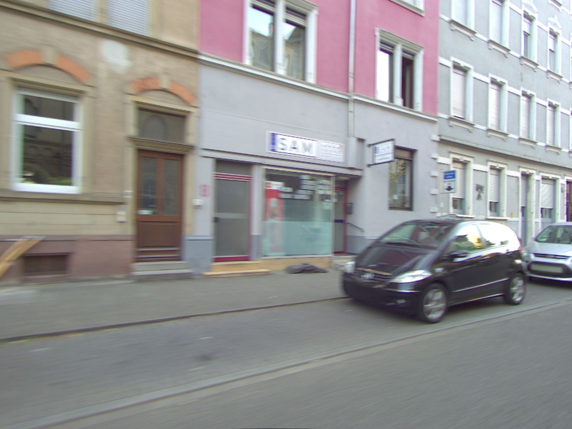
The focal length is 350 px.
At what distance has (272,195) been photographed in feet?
31.3

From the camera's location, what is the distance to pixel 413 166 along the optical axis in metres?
12.5

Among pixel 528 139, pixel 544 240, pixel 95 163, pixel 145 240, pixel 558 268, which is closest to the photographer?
pixel 95 163

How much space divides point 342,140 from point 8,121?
8115 millimetres

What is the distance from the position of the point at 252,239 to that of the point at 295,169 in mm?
2258

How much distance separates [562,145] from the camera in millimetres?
19216

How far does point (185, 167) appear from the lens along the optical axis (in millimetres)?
8166

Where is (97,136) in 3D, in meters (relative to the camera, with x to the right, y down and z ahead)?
(-3.88, -1.53, 7.14)

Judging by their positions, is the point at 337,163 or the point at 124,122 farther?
the point at 337,163

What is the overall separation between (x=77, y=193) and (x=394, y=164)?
1012cm

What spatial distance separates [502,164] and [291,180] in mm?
9473

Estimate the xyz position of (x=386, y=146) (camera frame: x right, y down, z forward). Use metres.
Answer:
(2.94, -1.91, 10.36)

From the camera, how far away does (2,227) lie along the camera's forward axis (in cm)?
628

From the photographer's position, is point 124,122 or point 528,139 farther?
point 528,139

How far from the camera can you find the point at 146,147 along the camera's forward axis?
774cm

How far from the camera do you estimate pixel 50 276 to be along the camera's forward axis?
21.8 ft

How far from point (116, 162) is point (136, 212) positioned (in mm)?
1122

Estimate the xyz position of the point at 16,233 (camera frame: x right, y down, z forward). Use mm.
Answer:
(-5014, 344, 6400)

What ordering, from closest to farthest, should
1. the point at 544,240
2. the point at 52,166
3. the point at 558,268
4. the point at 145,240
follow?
the point at 145,240, the point at 558,268, the point at 544,240, the point at 52,166

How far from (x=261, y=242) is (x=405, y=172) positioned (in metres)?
6.45

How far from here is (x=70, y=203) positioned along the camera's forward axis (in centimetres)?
688

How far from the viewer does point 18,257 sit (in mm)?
6485

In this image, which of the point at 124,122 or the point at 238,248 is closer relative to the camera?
the point at 124,122
